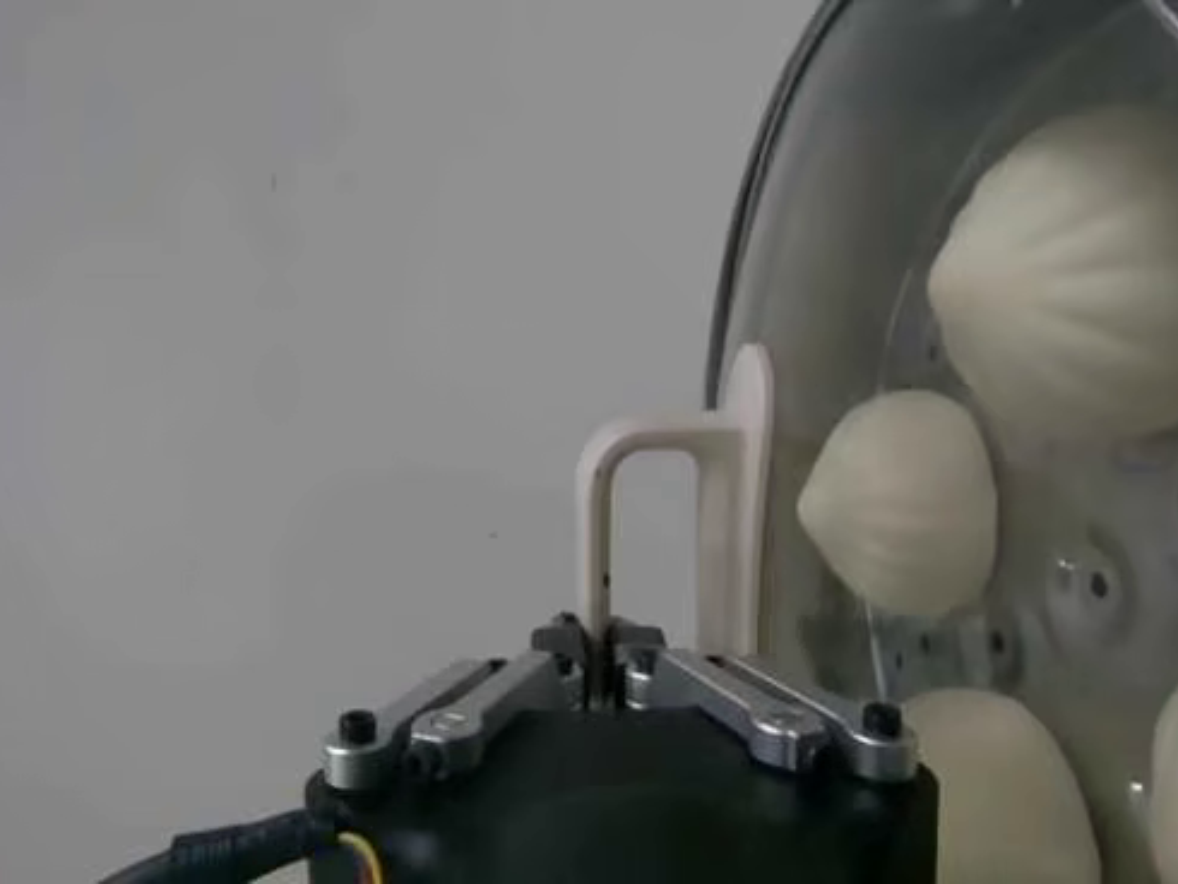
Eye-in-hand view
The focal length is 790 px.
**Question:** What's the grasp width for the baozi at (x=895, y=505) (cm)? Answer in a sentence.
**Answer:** To fit around the baozi at (x=895, y=505), the fingers should spread 6.3 cm.

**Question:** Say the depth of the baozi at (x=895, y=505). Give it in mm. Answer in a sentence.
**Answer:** The camera sees the baozi at (x=895, y=505) at a depth of 252 mm.

